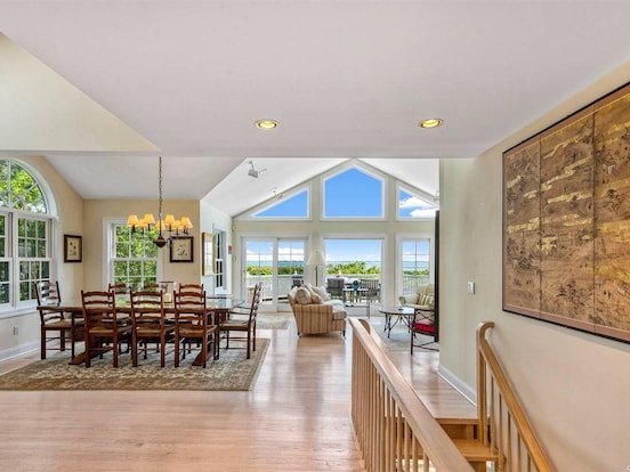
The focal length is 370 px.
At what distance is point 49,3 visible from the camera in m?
1.29

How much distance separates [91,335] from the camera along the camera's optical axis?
4473mm

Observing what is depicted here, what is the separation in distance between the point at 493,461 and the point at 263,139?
3029 millimetres

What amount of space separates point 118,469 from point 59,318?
368cm

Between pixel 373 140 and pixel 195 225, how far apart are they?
4738mm

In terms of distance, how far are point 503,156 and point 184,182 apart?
4997 mm

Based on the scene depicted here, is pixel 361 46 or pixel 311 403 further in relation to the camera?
pixel 311 403

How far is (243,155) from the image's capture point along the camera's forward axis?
3.36 m

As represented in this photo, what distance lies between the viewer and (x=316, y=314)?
6415mm

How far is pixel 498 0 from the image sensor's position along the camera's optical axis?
1322mm

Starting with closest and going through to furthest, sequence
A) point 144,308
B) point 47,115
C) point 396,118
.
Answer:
point 396,118
point 47,115
point 144,308

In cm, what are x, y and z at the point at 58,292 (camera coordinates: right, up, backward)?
(-386, -85, -545)

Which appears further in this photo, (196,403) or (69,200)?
(69,200)

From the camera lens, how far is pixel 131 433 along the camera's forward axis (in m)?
2.85

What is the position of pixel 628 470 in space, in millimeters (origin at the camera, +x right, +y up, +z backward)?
(1421, -1066, -1735)

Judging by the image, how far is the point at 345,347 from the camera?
5730 mm

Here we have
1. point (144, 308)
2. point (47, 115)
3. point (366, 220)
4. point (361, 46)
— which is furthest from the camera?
point (366, 220)

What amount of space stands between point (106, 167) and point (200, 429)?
4629 millimetres

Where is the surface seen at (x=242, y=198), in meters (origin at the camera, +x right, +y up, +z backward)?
(-1.60, 0.81, -8.10)

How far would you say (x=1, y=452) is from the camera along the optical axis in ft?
8.44

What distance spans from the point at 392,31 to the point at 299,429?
9.28 ft

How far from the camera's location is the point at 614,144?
1.82 meters
